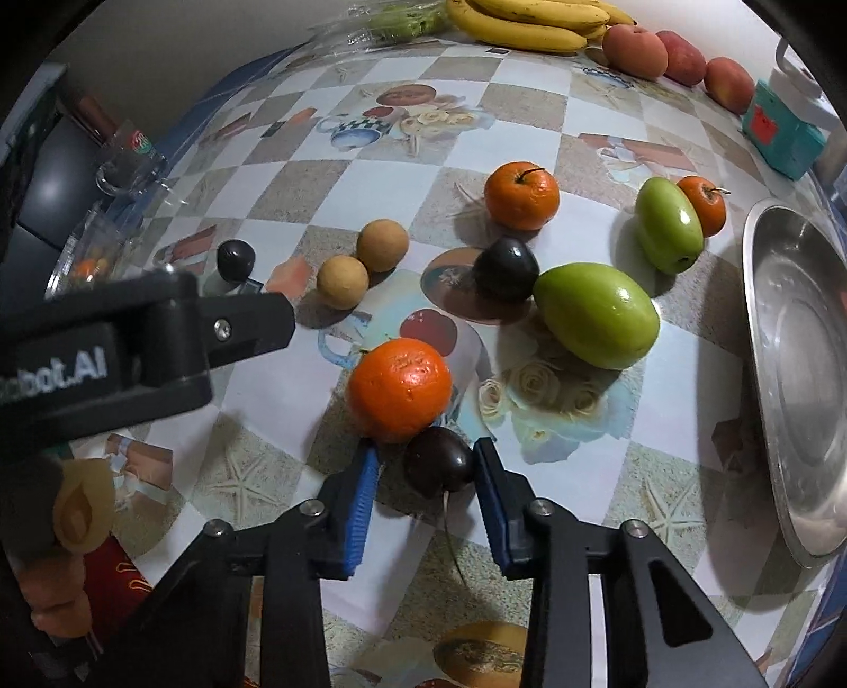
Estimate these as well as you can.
| nearer of the large green fruit at (595, 309) and the small dark plum at (507, 271) | The large green fruit |
| the small dark plum at (507, 271) → the large green fruit at (595, 309) length | 0.04 meters |
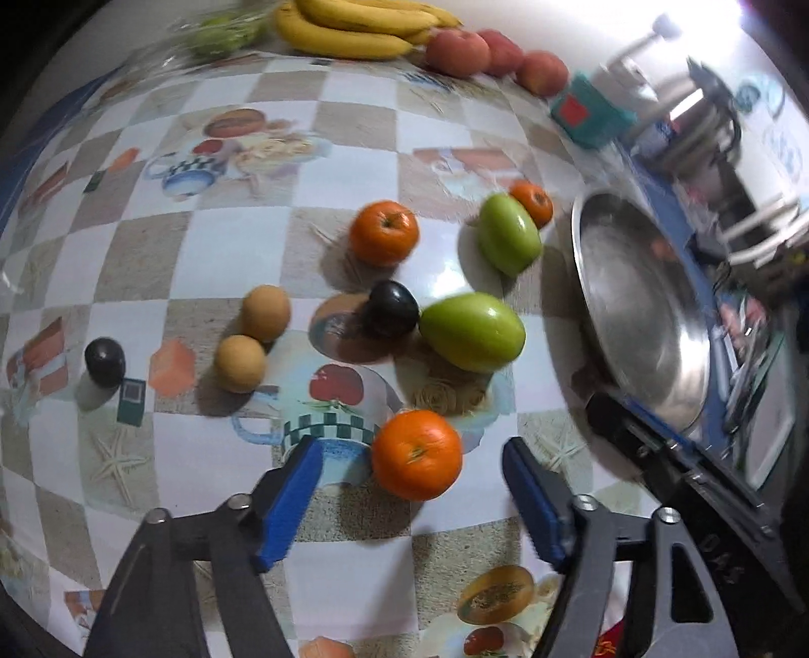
| nearer of the steel bowl at (647, 323) and the small round black fruit at (389, 314) | The small round black fruit |
| the steel bowl at (647, 323) → the green fruit at (473, 330) length | 0.22 meters |
